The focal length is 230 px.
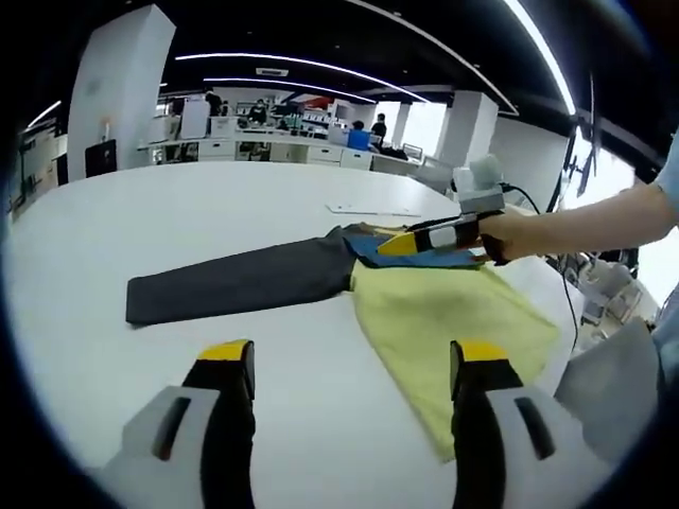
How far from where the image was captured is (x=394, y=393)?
0.18m

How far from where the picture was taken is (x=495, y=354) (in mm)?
84

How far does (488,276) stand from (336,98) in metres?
7.32

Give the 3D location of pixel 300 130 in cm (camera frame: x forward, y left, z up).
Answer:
(527.2, 129.9, 313.8)

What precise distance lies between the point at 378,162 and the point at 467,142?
7.626ft

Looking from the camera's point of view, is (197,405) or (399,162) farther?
(399,162)

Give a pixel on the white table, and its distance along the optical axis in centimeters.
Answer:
[212,202], 46.1 centimeters

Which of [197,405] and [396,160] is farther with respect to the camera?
[396,160]

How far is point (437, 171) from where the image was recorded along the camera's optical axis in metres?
2.84

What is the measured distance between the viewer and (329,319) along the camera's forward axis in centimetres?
24.9

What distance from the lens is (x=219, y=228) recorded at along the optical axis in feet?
1.19

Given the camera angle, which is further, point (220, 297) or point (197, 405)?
point (220, 297)

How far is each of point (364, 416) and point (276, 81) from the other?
7.17 m

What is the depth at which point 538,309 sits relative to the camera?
33.8 centimetres

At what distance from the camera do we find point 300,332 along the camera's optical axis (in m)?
0.22

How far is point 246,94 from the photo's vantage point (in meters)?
4.81

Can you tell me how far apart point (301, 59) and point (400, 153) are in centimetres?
346.5

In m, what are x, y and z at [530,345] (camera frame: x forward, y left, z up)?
(0.247, -0.292, -0.155)

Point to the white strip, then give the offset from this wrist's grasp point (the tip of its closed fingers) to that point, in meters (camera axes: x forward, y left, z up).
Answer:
[371,209], offset (0.489, -0.064, 0.160)
